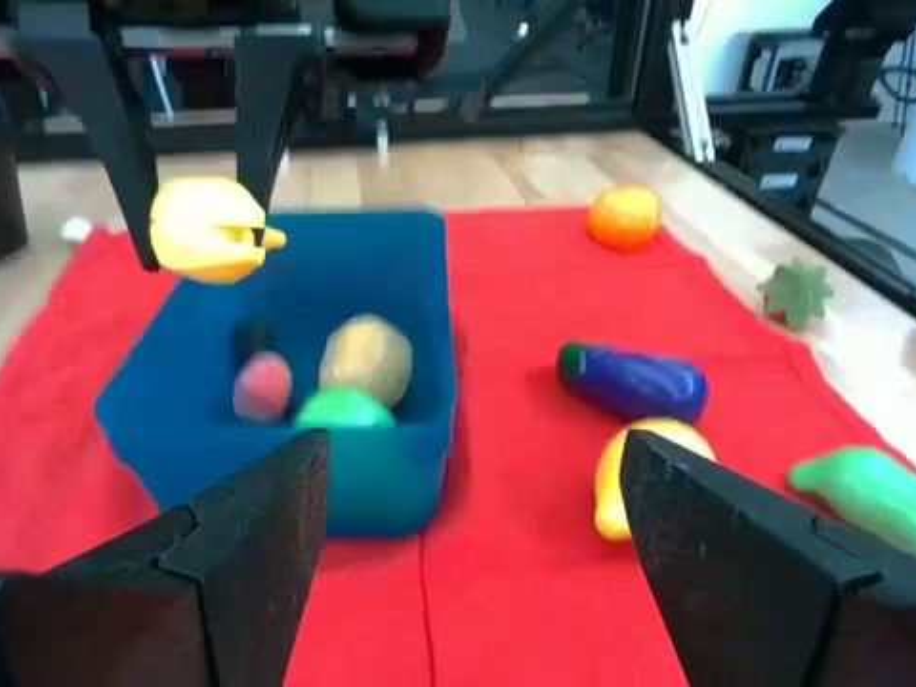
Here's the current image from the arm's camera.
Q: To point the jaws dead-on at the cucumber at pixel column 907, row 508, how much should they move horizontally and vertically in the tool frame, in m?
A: Right 0.167 meters, then down 0.076 meters.
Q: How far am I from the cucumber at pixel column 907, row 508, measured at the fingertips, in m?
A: Approximately 0.206 meters.
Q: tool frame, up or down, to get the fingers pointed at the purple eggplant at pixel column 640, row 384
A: Down.
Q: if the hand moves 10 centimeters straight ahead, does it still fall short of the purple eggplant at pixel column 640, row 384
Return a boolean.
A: true
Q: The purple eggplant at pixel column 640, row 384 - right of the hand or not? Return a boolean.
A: true
